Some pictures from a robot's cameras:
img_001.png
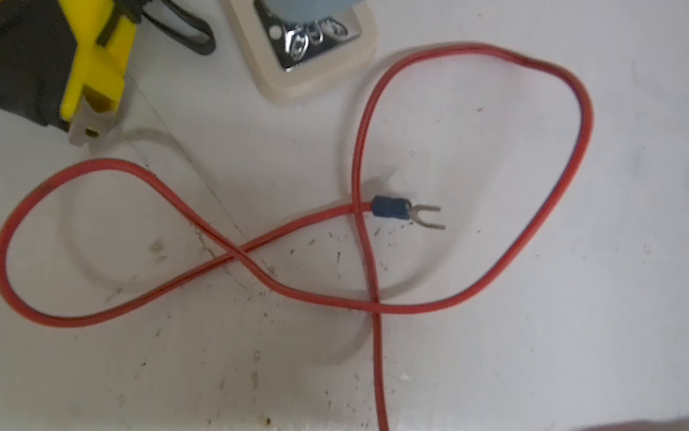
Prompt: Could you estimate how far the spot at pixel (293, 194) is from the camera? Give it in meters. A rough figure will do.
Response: 0.14 m

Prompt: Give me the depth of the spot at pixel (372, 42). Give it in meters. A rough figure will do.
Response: 0.13 m

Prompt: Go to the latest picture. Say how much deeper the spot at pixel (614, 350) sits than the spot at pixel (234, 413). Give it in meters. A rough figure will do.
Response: 0.03 m

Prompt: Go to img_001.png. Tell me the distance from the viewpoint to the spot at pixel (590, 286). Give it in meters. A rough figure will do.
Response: 0.15 m

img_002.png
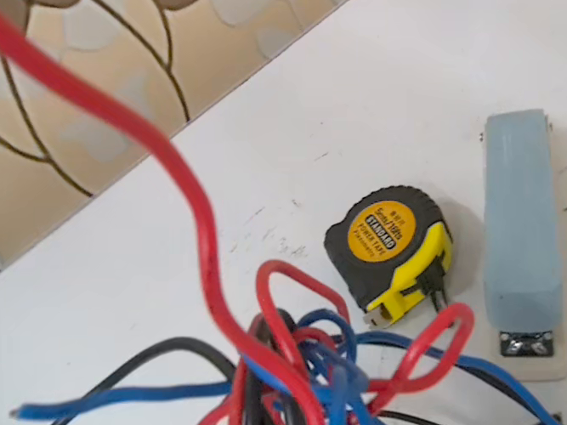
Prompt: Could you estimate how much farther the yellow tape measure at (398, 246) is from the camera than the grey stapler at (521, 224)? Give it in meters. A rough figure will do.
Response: 0.05 m

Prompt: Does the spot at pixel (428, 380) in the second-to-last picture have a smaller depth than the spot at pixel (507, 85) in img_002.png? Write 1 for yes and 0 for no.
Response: 1

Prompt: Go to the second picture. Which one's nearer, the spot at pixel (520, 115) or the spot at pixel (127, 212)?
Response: the spot at pixel (520, 115)

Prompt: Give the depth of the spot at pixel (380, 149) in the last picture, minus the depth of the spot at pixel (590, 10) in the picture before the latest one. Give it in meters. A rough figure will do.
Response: 0.27 m

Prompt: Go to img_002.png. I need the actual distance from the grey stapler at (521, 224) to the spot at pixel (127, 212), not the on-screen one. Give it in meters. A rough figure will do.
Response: 0.33 m

